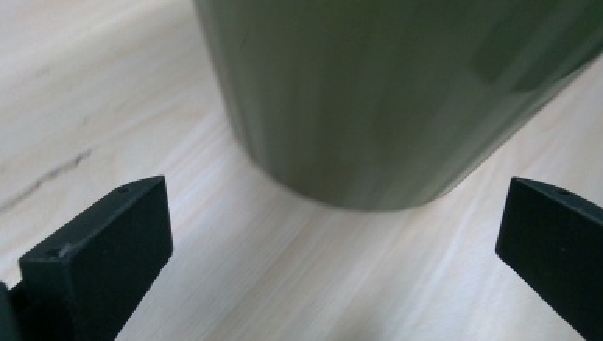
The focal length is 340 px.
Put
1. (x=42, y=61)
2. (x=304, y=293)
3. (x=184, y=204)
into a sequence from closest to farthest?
(x=304, y=293) → (x=184, y=204) → (x=42, y=61)

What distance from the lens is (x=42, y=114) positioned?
200 millimetres

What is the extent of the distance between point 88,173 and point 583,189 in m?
0.27

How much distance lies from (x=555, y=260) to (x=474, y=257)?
9.9 centimetres

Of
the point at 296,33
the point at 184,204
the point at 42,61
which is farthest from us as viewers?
the point at 42,61

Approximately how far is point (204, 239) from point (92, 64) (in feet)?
0.51

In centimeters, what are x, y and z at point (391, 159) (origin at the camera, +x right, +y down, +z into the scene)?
(3.4, -0.4, 12.8)

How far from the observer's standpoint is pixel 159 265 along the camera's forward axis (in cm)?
8.0

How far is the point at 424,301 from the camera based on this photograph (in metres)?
0.15

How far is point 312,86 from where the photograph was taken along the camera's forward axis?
106mm

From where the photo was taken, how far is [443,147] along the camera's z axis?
12.0cm

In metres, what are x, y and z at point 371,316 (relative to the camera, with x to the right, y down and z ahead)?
(0.030, 0.064, 0.147)

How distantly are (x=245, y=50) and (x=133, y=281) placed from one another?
75mm

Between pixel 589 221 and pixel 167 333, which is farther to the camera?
pixel 167 333

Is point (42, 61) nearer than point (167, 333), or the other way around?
point (167, 333)

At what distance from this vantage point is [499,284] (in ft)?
0.52

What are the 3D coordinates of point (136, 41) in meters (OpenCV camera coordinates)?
(-0.119, -0.093, 0.242)

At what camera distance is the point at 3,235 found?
0.519ft

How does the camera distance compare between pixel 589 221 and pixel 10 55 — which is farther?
pixel 10 55

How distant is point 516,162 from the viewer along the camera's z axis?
0.20 m

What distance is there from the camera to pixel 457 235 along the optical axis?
0.558 ft

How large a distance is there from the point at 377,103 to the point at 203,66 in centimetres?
16.4

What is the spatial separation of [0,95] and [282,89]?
0.662 feet
